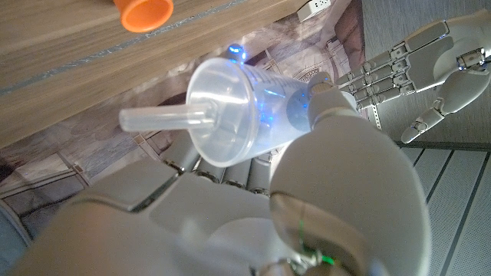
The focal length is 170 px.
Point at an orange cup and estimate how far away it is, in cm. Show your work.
Position in the image: (146, 14)
Edge pixels: (120, 16), (169, 16)
Apparent size = 169 - 120 = 49 px
Actual size ≈ 5.7 cm
Depth = focal length · actual size / apparent size = 170 · 5.7 / 49 = 19.8 cm
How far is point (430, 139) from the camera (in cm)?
175.9
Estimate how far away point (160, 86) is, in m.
0.554
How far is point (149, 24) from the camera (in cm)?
21.3
